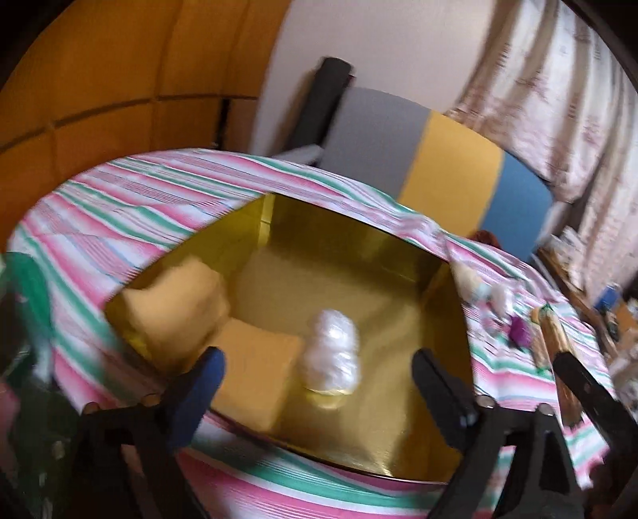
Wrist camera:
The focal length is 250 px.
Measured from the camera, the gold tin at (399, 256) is 31.6cm away.
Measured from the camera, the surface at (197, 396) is 7.7cm away.
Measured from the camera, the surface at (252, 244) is 30.3cm away.
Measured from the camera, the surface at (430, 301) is 30.4cm away.
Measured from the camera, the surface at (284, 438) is 14.6cm away.
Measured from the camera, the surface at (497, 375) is 23.4cm away.
